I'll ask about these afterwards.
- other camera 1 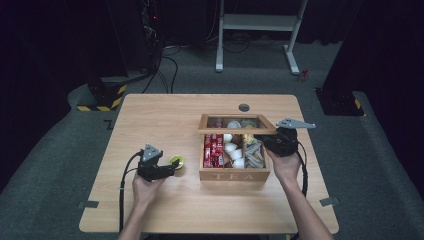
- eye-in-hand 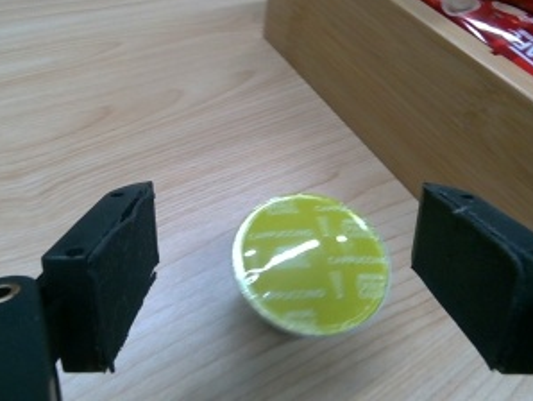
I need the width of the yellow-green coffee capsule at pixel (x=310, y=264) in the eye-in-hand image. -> Roughly 2.0 inches.
